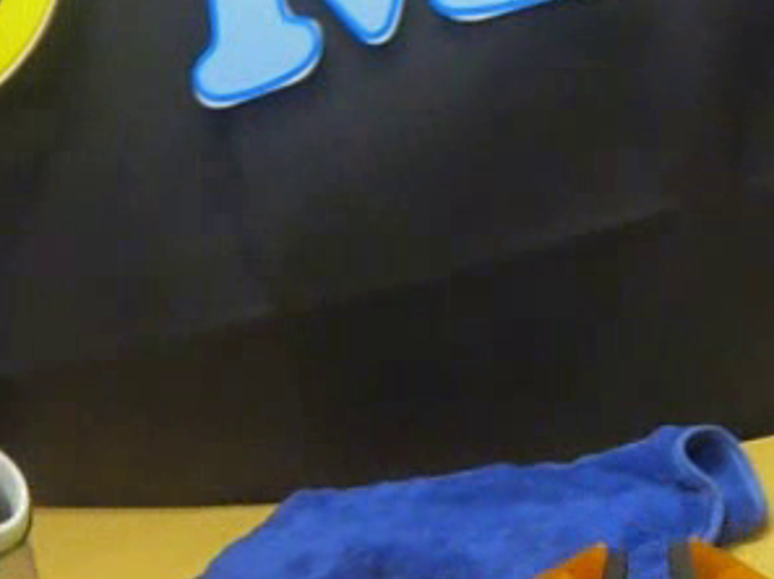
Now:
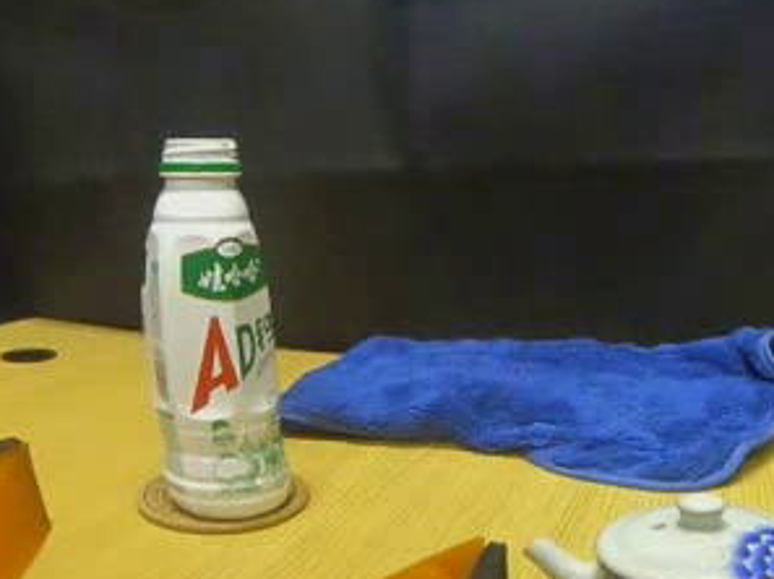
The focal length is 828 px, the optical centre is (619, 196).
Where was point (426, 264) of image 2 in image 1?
[334, 402]
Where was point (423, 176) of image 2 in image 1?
[302, 310]
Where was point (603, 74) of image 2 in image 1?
[453, 159]
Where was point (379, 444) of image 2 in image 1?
out of view
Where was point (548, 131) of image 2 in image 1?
[413, 236]
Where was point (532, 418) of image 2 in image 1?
out of view
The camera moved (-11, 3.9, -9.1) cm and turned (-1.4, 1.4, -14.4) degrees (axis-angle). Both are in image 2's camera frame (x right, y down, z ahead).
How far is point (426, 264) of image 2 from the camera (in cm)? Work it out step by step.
In image 1: (334, 402)
Lens distortion: too large to triangulate
Estimated depth ≈ 69.6 cm
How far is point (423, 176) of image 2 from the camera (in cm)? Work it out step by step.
In image 1: (302, 310)
Lens distortion: too large to triangulate
Estimated depth ≈ 69.2 cm
